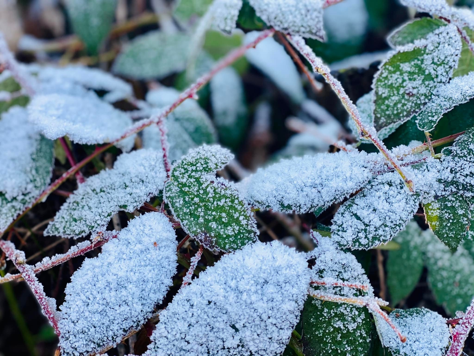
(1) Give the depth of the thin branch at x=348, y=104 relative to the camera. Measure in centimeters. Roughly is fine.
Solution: ~16 cm
